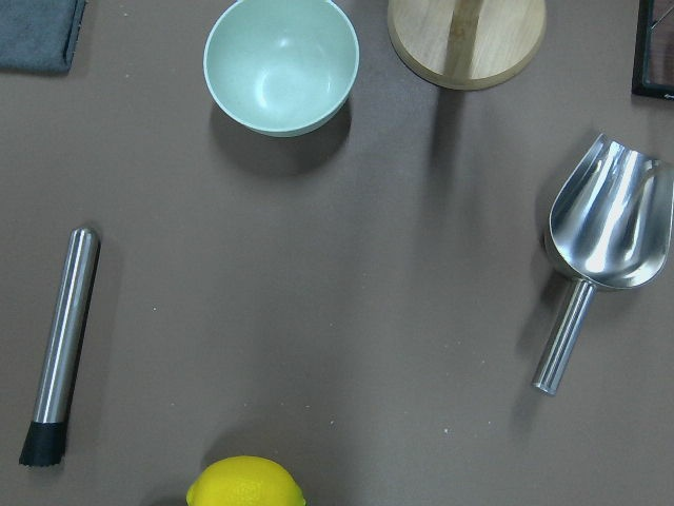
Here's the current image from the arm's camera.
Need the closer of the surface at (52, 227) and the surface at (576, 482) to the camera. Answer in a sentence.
Checking the surface at (52, 227) against the surface at (576, 482), the one with less depth is the surface at (576, 482).

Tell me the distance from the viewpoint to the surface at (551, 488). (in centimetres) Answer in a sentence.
The surface at (551, 488) has a depth from the camera of 40.2 cm.

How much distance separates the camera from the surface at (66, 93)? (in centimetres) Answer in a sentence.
The depth of the surface at (66, 93) is 48.5 cm.

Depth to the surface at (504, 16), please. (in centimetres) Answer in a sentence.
The surface at (504, 16) lies at roughly 45.4 cm from the camera.

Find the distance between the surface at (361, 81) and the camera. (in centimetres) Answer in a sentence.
Along the camera's viewing axis, the surface at (361, 81) is 47.0 cm out.

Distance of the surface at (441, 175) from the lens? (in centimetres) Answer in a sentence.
The surface at (441, 175) is at a depth of 45.0 cm.

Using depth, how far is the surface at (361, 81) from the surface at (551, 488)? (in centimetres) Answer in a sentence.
Measured point to point, the surface at (361, 81) and the surface at (551, 488) are 39.7 cm apart.

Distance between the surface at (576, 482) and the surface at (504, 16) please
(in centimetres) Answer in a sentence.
Measured point to point, the surface at (576, 482) and the surface at (504, 16) are 41.6 cm apart.

